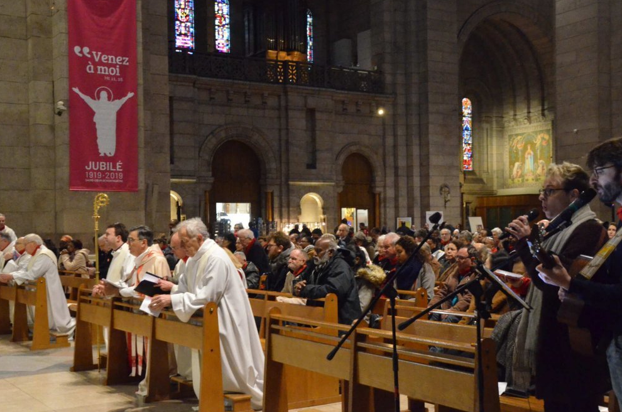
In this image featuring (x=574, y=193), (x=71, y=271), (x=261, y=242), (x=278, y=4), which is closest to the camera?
(x=574, y=193)

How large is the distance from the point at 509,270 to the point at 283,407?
2115mm

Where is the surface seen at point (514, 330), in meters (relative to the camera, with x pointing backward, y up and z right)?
(-4.81, -0.82, 1.34)

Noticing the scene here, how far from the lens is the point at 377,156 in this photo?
25.5 meters

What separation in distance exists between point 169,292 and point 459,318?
2650mm

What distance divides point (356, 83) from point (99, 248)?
14.8m

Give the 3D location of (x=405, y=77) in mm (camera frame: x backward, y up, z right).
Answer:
(-25267, 4429, 3260)

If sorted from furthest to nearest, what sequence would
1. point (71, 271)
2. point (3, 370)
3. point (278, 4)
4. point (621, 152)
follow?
point (278, 4), point (71, 271), point (3, 370), point (621, 152)

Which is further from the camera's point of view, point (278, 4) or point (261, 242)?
point (278, 4)

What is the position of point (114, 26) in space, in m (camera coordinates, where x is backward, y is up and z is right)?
(-12.15, 2.96, -3.24)

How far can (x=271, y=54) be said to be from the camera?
24.2 m

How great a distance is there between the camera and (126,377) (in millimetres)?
7675

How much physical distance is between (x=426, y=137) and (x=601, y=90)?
32.2 ft

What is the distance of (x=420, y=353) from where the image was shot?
4125 millimetres

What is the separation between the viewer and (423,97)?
81.8 ft

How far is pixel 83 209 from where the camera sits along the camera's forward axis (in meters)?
12.4

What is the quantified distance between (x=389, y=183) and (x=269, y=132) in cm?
478

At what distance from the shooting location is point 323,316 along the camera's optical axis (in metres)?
6.27

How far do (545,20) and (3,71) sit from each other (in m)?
23.1

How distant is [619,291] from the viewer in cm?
295

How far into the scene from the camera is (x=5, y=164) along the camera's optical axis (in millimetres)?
13109

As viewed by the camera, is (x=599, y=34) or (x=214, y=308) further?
(x=599, y=34)
